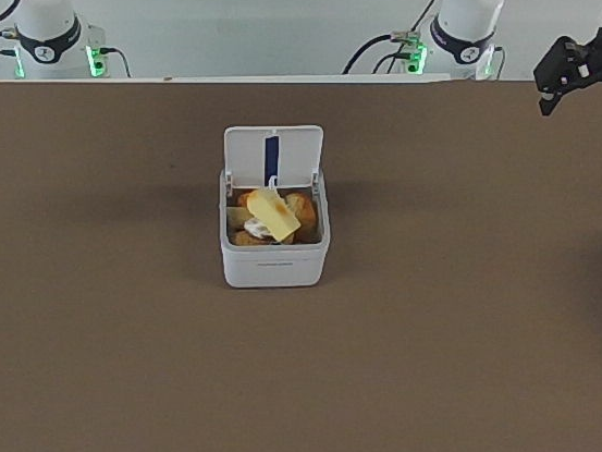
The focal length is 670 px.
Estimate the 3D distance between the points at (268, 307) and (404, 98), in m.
0.50
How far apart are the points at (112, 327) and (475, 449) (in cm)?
51.4
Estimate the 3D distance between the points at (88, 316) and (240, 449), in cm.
28.8
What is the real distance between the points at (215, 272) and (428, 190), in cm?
38.4
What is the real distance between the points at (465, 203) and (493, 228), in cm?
6.2
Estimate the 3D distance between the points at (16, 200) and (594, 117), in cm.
101.8
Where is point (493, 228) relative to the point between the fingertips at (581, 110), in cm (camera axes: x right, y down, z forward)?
0.1, 14.3, 29.1
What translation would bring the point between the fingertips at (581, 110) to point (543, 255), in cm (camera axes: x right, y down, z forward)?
6.9, 18.4, 26.4
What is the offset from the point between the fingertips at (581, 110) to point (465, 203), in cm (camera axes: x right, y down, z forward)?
-3.4, 10.3, 32.3
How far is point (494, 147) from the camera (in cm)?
115.2
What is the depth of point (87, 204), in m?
1.07
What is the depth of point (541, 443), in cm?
86.4
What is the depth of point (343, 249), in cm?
103.2
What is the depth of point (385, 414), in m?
0.88
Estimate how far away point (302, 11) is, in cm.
190.7
